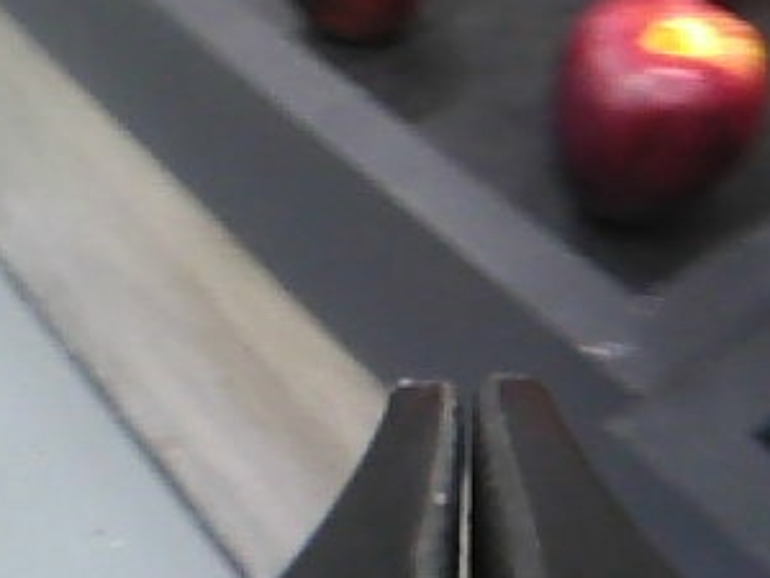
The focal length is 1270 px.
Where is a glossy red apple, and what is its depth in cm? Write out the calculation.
Position in the image: (660, 83)
Opposite edges: (558, 104), (766, 104)
Apparent size = 766 - 558 = 208 px
Physical size ~ 6.8 cm
Distance from the camera = focal length * physical size / apparent size = 1270 * 6.8 / 208 = 41.5 cm
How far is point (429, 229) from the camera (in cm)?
35.7
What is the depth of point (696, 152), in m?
0.416
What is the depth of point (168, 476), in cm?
123.7
